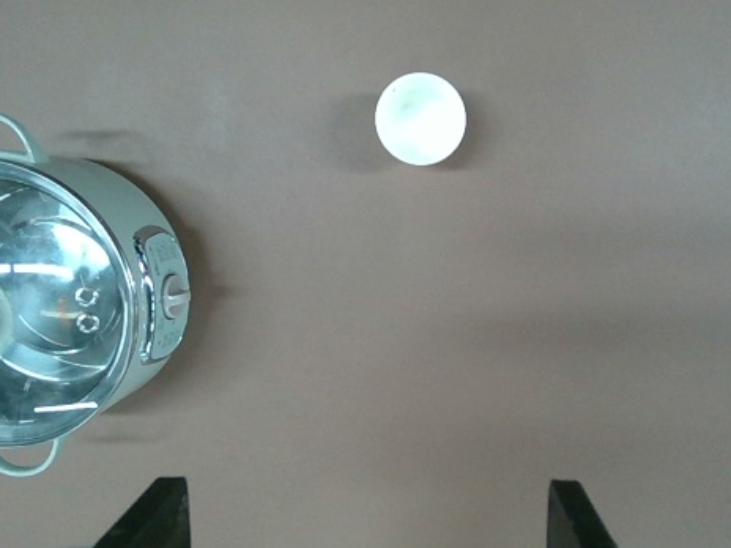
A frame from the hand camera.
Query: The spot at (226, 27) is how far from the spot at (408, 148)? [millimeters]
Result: approx. 227 millimetres
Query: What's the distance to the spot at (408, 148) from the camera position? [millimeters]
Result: approx. 533 millimetres
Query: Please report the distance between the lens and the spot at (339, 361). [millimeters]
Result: approx. 641 millimetres
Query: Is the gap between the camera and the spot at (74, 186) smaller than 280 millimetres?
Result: nope
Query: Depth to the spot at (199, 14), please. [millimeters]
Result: approx. 602 millimetres
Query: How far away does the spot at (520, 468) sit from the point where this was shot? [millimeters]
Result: approx. 643 millimetres
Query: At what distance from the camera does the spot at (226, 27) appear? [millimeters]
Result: approx. 603 millimetres
